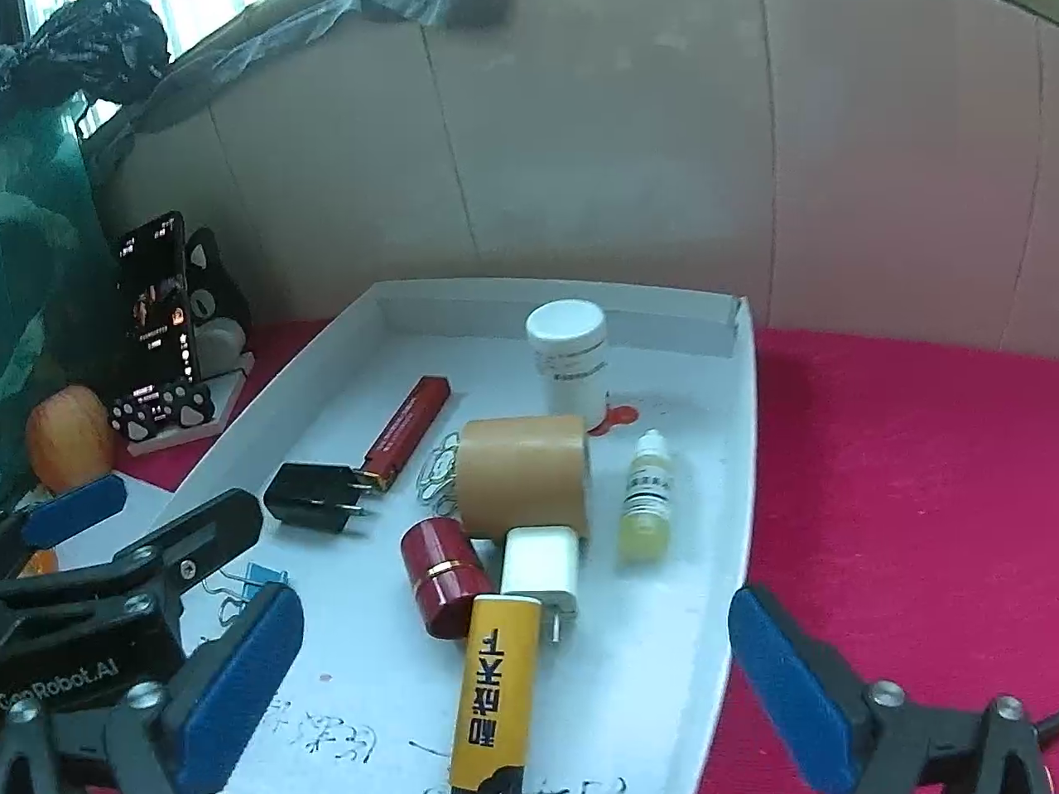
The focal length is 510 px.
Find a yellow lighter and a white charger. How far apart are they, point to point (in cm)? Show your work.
Yellow lighter: at (495, 705), depth ~ 14.4 cm
White charger: at (541, 565), depth ~ 17.5 cm
Gap across the image ~ 4.2 cm
Depth gap = 17.5 - 14.4 = 3.1 cm
Total distance = sqrt(gap across the image**2 + depth gap**2) = sqrt(4.2**2 + 3.1**2) = 5.2 cm
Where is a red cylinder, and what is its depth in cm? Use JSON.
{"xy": [441, 569], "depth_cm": 18.1}
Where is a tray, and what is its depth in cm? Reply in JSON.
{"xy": [743, 457], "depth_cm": 18.6}
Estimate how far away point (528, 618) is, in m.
0.161
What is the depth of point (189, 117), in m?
0.292
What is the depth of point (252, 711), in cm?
7.6
